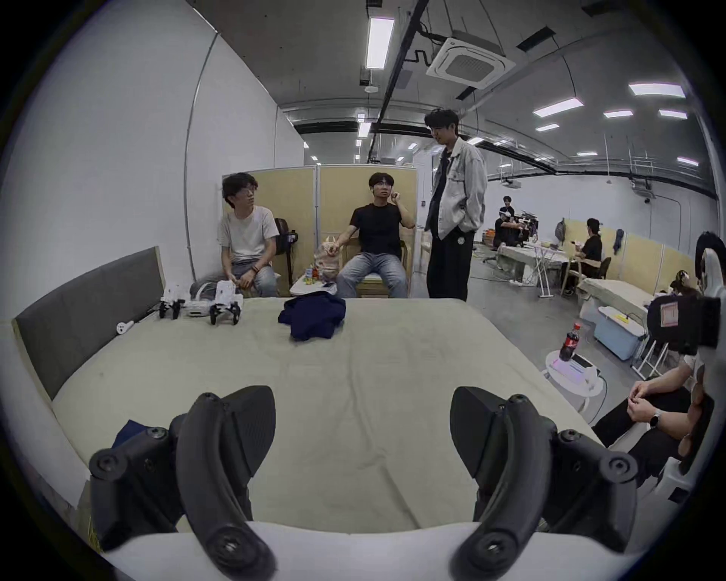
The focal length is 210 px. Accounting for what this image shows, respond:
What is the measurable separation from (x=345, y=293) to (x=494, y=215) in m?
7.99

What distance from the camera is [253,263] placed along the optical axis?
1437 mm

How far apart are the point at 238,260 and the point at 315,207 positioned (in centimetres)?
91.5

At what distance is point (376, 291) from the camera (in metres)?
1.68

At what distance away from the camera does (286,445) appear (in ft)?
1.24

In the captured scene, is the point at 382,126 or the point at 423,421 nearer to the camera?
the point at 423,421

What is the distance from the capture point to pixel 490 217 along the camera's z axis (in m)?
6.97

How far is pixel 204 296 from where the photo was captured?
943mm

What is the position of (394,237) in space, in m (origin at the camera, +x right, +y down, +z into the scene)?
(0.261, -0.454, 1.763)

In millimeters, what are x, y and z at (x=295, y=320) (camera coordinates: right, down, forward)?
(-272, 115, 829)

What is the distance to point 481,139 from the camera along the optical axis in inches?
185.37

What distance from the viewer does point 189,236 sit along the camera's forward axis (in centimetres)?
139.0

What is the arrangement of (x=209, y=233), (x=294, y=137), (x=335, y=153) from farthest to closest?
(x=335, y=153)
(x=294, y=137)
(x=209, y=233)

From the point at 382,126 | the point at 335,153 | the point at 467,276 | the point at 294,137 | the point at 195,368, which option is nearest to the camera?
the point at 195,368

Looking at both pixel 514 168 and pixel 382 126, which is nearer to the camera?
pixel 382 126

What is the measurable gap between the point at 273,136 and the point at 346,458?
4.27 metres

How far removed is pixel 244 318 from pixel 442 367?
35.16 inches

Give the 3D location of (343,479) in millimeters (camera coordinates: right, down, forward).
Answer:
(-38, 368, 314)

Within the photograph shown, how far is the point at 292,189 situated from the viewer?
6.138 ft

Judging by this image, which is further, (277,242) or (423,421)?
(277,242)

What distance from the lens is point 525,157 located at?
218.03 inches

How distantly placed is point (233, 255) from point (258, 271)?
0.30 metres

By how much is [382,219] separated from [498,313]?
64.00 inches
